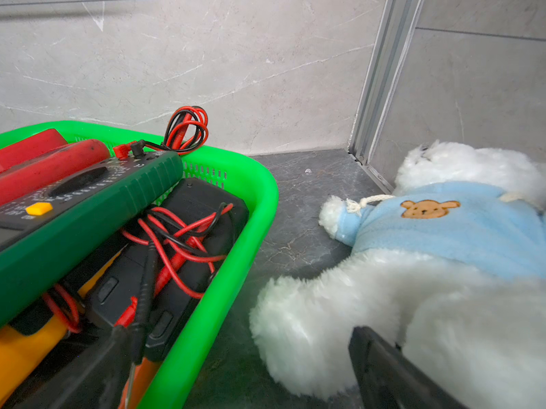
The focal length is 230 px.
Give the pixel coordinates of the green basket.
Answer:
[249,198]

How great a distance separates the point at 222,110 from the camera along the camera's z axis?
15.42 inches

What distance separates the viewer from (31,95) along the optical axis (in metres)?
0.323

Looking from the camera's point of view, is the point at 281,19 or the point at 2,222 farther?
the point at 281,19

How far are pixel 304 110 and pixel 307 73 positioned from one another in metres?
0.055

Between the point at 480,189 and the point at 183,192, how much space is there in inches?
9.57

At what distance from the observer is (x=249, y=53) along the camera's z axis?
1.155 ft

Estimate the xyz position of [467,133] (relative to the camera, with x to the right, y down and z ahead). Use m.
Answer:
(0.229, -0.080, 0.307)

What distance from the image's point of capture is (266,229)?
0.163 m

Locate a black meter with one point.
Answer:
(198,212)

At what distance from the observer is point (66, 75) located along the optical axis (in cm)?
31.9

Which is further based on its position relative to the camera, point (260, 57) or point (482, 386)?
point (260, 57)

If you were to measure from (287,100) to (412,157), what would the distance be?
22.3cm

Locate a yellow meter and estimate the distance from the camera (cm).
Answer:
(0,365), 9.6 cm

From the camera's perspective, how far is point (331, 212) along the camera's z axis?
0.273 m

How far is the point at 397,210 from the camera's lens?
0.226 meters

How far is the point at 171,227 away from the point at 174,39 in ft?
0.994

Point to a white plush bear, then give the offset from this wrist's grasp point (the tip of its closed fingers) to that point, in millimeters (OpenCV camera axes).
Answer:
(461, 230), offset (143, -34, 86)

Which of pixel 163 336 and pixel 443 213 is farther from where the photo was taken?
pixel 443 213

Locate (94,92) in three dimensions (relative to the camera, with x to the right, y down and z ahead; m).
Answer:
(-0.291, -0.170, 0.339)

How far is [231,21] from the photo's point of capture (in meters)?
0.326
